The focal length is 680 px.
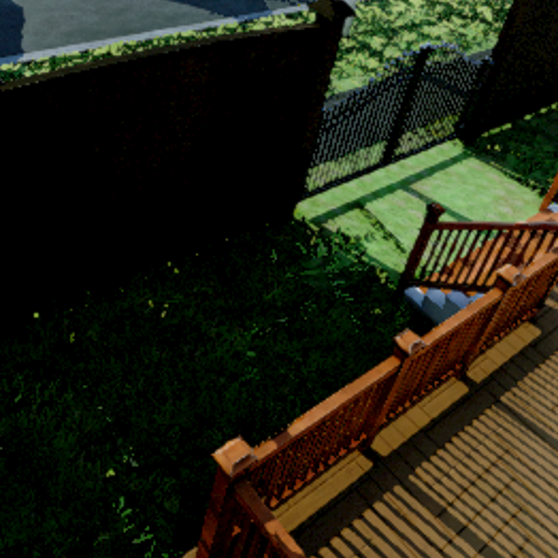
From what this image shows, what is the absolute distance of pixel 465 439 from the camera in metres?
5.05

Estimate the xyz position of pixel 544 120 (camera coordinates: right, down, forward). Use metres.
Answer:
(4.19, -2.57, 10.78)

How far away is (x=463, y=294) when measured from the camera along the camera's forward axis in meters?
6.65

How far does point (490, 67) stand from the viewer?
8.87 metres

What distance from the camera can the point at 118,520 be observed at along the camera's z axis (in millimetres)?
4897

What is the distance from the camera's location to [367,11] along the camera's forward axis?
13.2m

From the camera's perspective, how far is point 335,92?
33.6 feet

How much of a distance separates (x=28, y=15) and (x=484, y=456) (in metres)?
9.50

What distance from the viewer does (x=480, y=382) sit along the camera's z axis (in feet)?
17.9

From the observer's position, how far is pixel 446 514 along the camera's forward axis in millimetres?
4618

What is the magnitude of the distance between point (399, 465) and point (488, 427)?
2.68ft

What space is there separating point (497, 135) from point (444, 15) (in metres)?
4.66

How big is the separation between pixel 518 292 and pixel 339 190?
11.7 feet

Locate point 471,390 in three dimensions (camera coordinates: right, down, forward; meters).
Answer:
(1.43, 0.79, 5.37)

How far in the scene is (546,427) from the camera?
5275 mm

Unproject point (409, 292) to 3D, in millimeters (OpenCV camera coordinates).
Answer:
(1295, 86, 6981)
